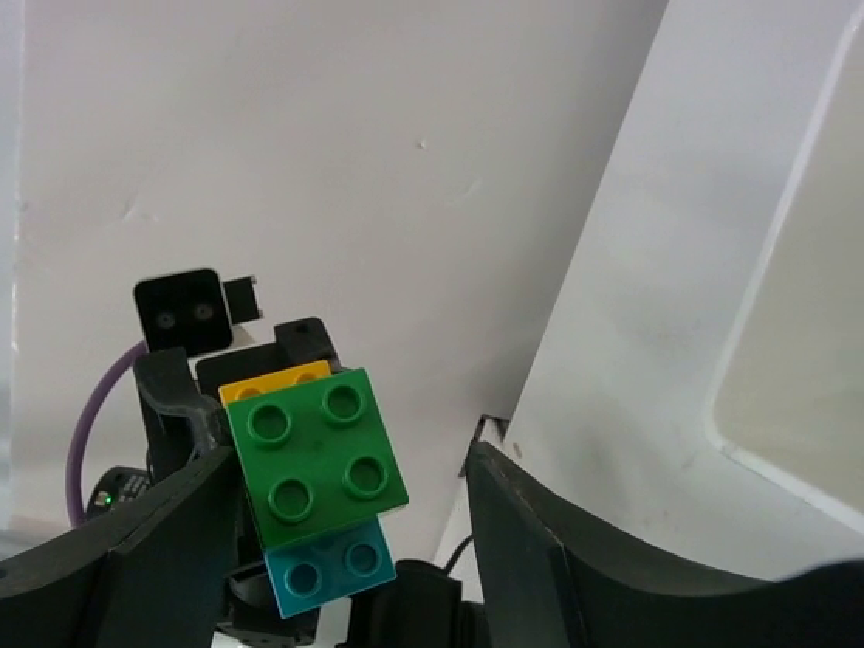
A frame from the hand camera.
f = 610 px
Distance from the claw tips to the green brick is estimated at 1.7 cm.
